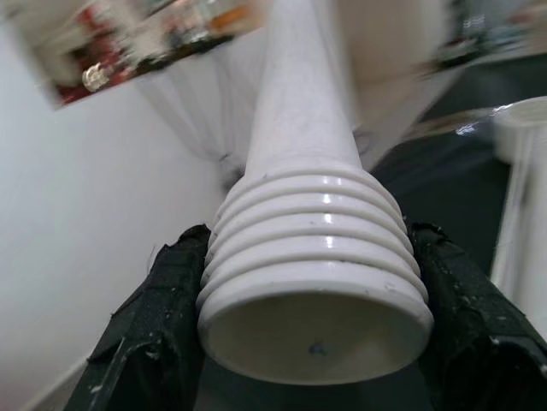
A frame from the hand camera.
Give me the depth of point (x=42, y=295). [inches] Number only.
33.0

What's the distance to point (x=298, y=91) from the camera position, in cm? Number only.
10.9

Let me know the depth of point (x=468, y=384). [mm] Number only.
63

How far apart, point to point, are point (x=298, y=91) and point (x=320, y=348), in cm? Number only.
7.4

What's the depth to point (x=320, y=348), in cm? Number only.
8.5

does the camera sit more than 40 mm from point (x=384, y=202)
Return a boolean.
True

